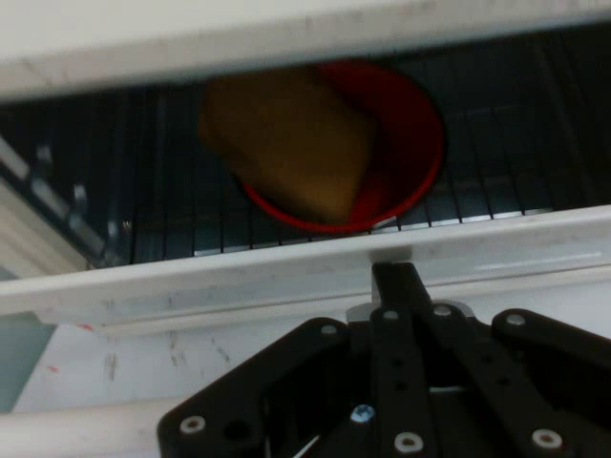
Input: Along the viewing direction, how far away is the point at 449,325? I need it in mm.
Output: 138 mm
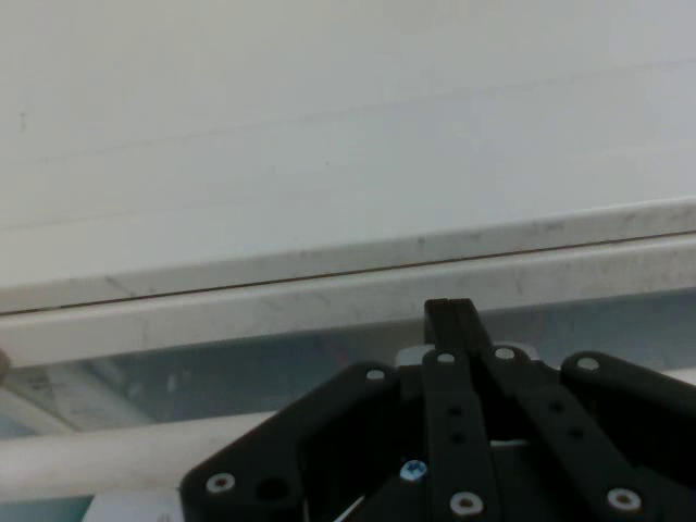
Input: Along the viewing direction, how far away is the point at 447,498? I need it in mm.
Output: 97 mm
